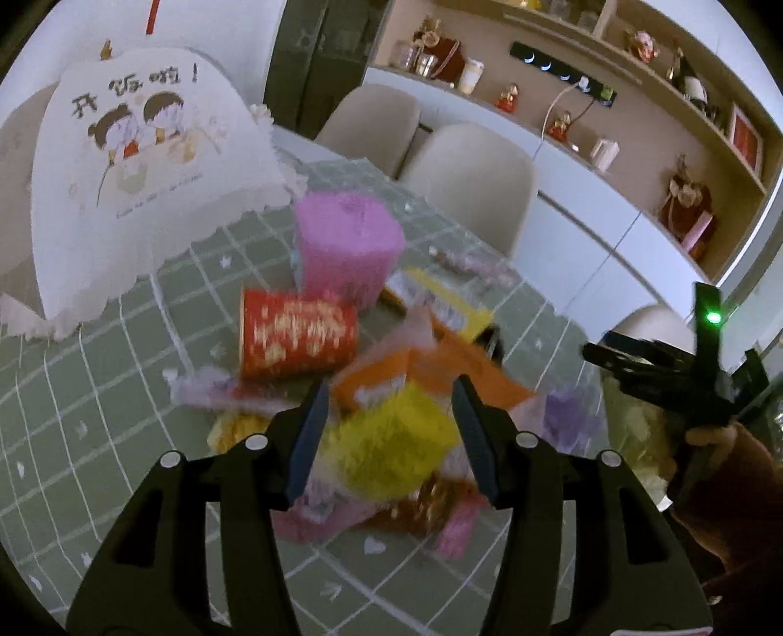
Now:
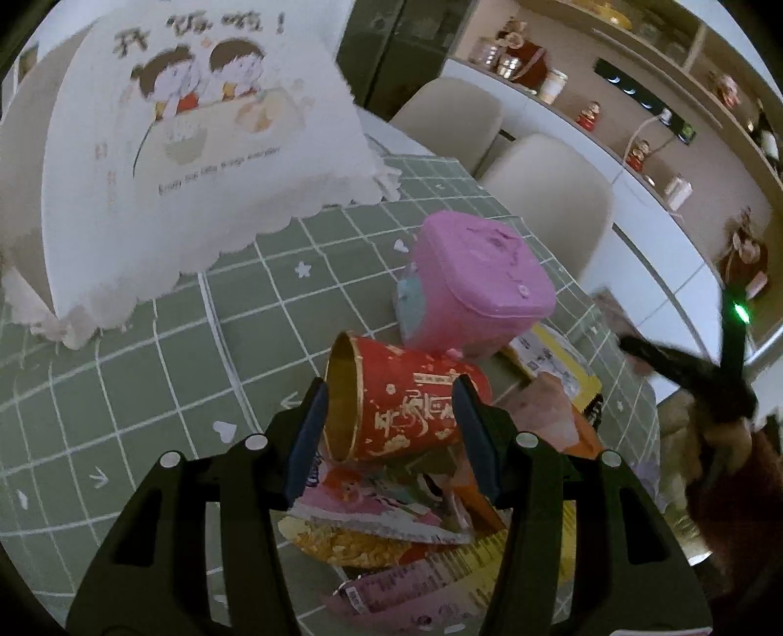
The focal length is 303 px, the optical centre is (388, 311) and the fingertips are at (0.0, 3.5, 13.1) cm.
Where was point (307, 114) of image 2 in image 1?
[221, 143]
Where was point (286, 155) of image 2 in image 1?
[208, 177]
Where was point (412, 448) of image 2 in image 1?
[292, 361]
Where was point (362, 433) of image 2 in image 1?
[245, 346]
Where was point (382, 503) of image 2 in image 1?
[266, 395]
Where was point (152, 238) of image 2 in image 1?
[115, 252]
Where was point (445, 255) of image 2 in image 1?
[306, 224]
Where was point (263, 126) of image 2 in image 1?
[188, 158]
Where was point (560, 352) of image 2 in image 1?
[446, 295]
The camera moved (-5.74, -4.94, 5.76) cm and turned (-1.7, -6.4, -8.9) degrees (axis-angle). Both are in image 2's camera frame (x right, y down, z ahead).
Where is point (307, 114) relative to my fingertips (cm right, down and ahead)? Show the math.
Same point in image 1: (221, 143)
Lens distortion: too large to triangulate
Estimated depth ≈ 24.0 cm
Right of the camera ≈ -7.9 cm
Down from the camera ≈ -19.2 cm
Offset = (right, down, depth) - fingertips = (-7.9, -19.2, 24.0) - (0.0, 3.5, 13.1) = (-7.9, -22.7, 10.9) cm
Between the fingers? no
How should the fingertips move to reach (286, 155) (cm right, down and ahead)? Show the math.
Same point in image 1: (208, 177)
Lens distortion: too large to triangulate
Estimated depth ≈ 24.2 cm
Right of the camera ≈ -9.5 cm
Down from the camera ≈ -14.5 cm
Offset = (right, down, depth) - fingertips = (-9.5, -14.5, 24.2) - (0.0, 3.5, 13.1) = (-9.5, -18.0, 11.1) cm
Between the fingers? no
